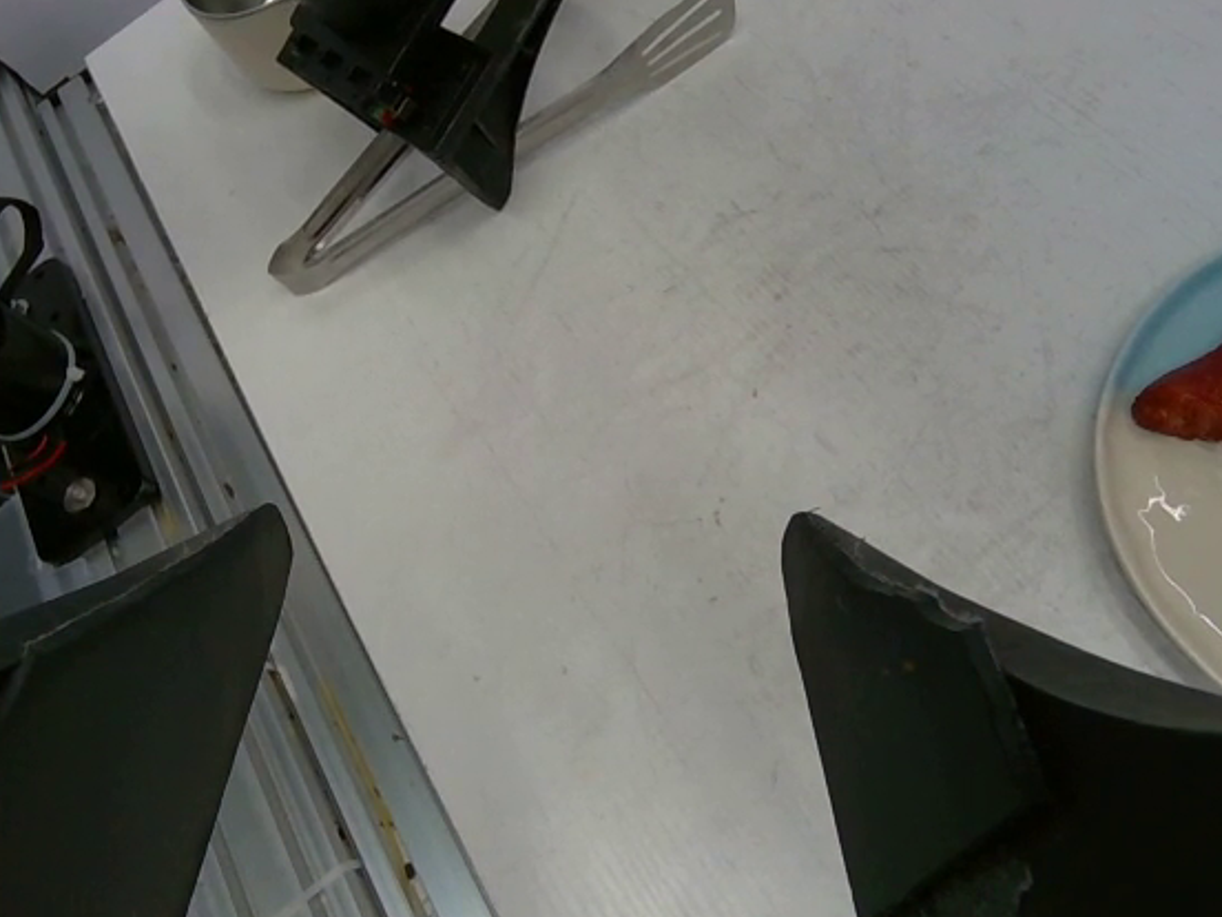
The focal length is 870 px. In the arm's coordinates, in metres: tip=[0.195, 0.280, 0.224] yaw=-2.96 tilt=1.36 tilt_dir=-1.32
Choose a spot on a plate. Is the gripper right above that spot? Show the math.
Plate: at (1145, 490)
Spot straight below the gripper: (708, 714)
Offset right in the picture ≈ 0.164 m
Offset up in the picture ≈ 0.070 m
Picture right, in the arm's axes = (cos(yaw), sin(yaw)) = (cos(-2.96), sin(-2.96)) = (-0.984, -0.181)
Picture up, in the arm's axes = (-sin(yaw), cos(yaw)) = (0.181, -0.984)
Move = offset right × picture right + offset up × picture up = 0.164 × (-0.984, -0.181) + 0.070 × (0.181, -0.984) = (-0.149, -0.099) m
Goal = tip + move = (0.195, 0.280) + (-0.149, -0.099) = (0.046, 0.181) m
Length of the move = √((-0.149)² + (-0.099)²) = 0.179 m
Lined up (within 0.02 m)? 0.179 ≥ 0.02, so no
